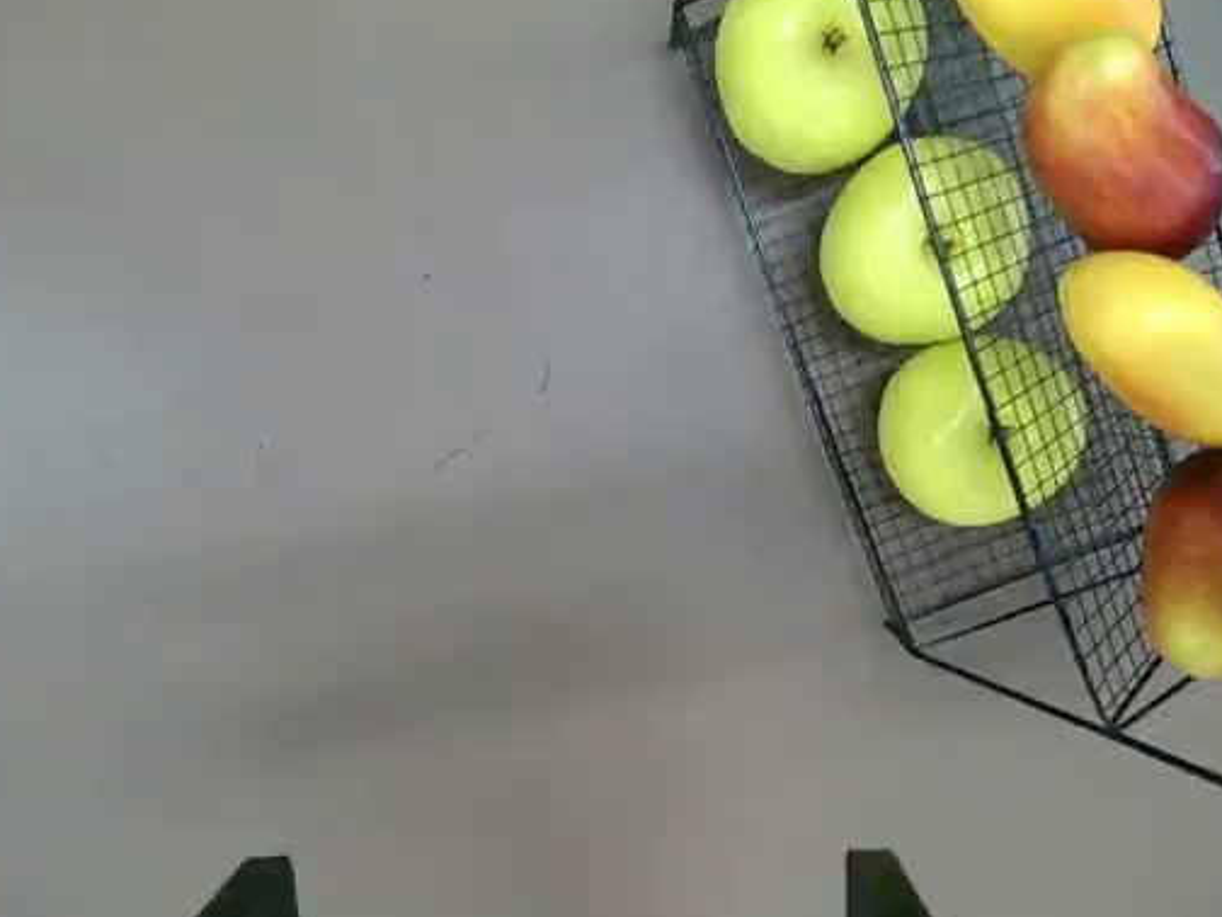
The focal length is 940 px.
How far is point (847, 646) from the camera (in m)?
0.621
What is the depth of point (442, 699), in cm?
63.3
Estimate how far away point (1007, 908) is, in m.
0.651
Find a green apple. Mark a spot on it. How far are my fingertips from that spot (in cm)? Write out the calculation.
Where the fingertips would meet: at (579, 859), depth ≈ 15.6 cm
Green apple: at (883, 277), depth ≈ 49.3 cm
Forward = object depth - fingertip depth = 49.3 - 15.6 = 33.7 cm
Right of the fingertips ≈ 14.1 cm
Down from the fingertips ≈ -18.8 cm
Distance = √(forward² + right² + down²) = √(33.7² + 14.1² + (-18.8)²) = 41.1 cm
